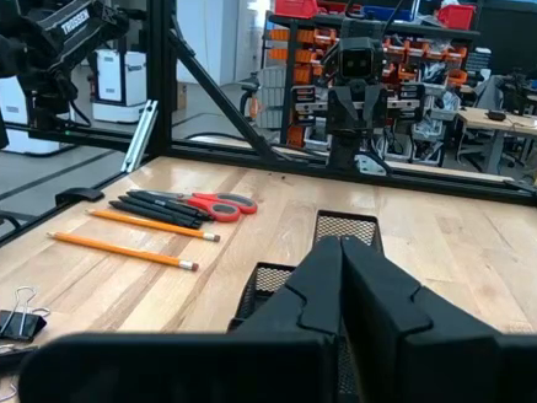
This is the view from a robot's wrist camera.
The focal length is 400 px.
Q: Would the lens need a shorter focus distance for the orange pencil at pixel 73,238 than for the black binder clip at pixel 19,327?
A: no
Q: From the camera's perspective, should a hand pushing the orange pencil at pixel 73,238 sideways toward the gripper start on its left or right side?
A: left
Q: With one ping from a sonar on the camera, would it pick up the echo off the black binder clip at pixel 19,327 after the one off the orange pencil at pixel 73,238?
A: no
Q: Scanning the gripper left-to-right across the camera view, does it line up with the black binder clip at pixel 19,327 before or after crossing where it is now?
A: before
